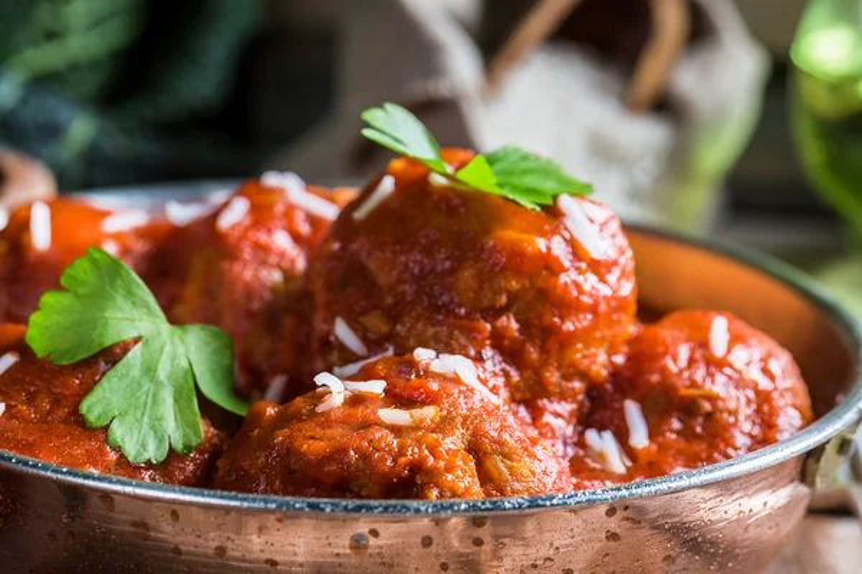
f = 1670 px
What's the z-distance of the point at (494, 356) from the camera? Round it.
0.23 m

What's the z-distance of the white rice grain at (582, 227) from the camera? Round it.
0.23 m

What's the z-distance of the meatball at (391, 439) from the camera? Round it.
0.20 m

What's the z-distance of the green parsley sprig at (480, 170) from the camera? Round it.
0.23 m

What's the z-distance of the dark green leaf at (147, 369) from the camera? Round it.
0.22 m

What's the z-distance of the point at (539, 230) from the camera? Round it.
0.23 m

